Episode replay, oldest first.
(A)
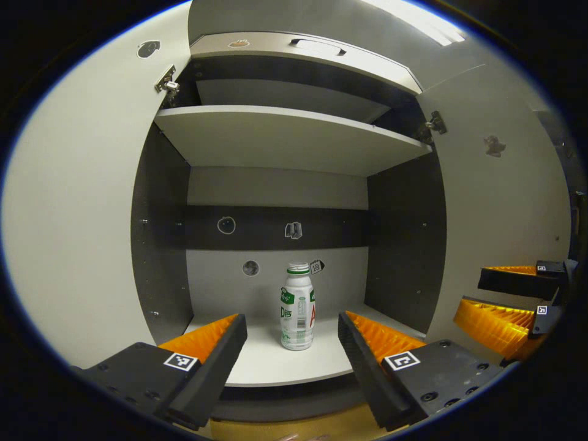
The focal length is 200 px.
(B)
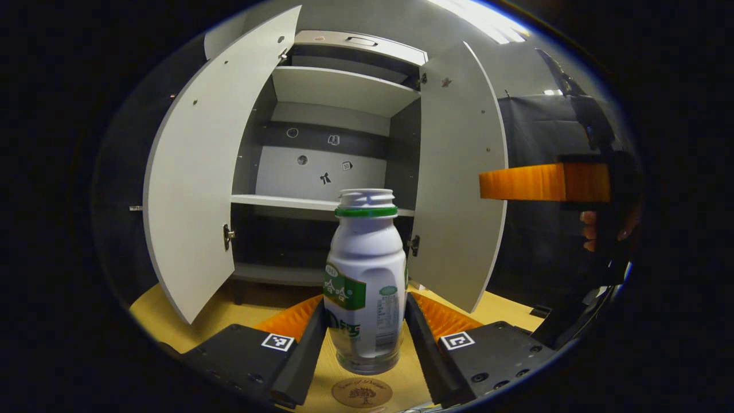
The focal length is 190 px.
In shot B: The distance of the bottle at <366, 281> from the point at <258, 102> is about 23 inches.
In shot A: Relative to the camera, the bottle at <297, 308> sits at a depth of 12 inches.
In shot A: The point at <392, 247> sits 17 inches from the camera.
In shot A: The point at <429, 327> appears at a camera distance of 11 inches.
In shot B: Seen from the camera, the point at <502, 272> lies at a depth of 32 inches.
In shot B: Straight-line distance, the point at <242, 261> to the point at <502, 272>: 49 inches.
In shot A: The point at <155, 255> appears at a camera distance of 10 inches.
